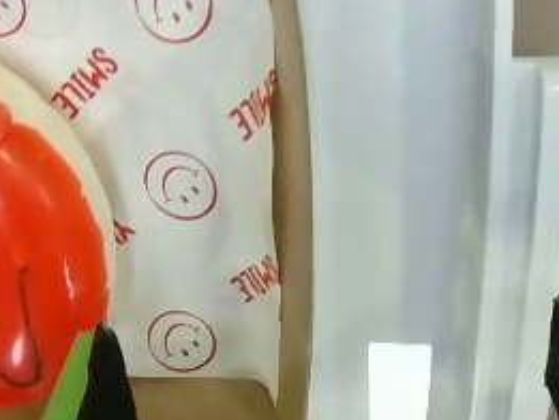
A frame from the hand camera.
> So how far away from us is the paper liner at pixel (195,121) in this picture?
about 167 mm
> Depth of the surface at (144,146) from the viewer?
about 172 mm
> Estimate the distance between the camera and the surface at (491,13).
about 141 mm
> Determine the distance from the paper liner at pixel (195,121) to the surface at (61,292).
about 47 mm
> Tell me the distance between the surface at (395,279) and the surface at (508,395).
about 40 mm
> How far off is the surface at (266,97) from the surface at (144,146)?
about 30 mm
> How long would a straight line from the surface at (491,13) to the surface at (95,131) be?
about 90 mm
